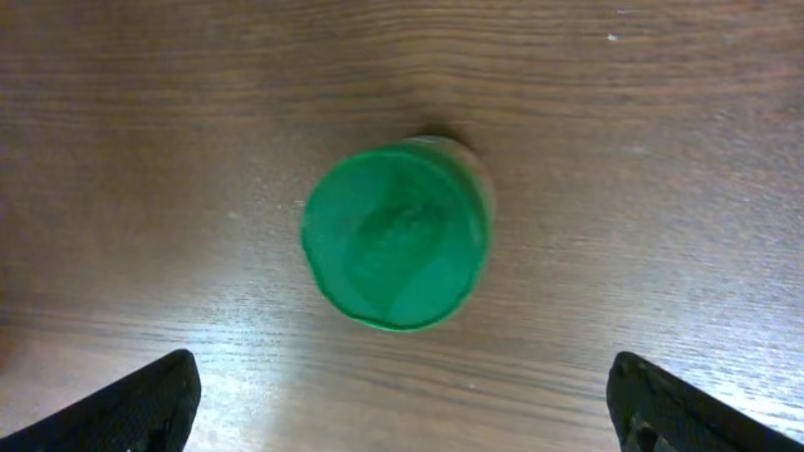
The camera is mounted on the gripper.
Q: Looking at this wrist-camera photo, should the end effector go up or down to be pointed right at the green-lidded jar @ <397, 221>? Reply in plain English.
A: Seen from the hand camera, aiming at the green-lidded jar @ <397, 221> calls for a shift up.
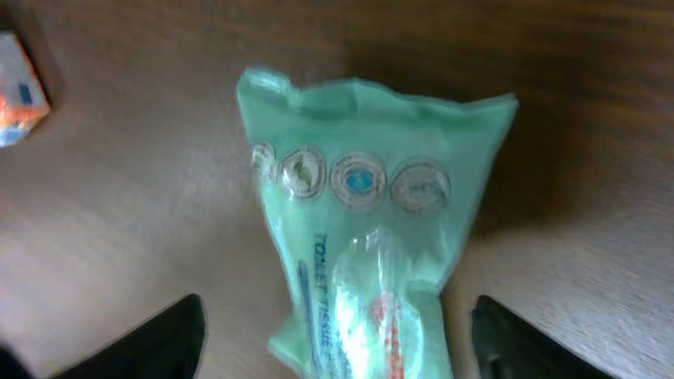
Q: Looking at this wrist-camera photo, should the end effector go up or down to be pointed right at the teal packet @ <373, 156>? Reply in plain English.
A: Seen from the hand camera, aiming at the teal packet @ <373, 156> calls for a shift up.
